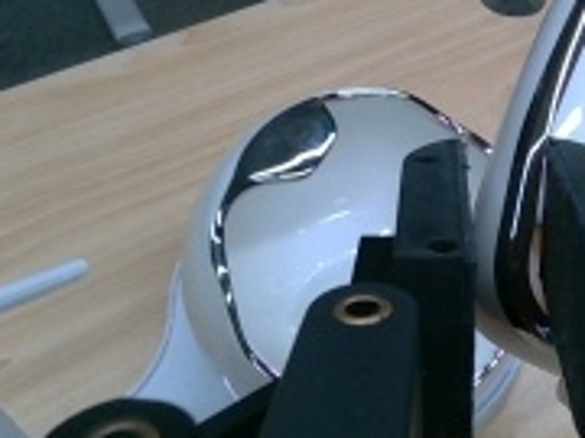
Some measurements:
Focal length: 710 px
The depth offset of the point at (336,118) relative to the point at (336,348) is 213 millimeters.
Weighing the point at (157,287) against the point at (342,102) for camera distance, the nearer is the point at (342,102).
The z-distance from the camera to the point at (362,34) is 463 millimeters.
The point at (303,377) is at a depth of 64 millimeters.
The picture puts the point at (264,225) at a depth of 293 millimeters.
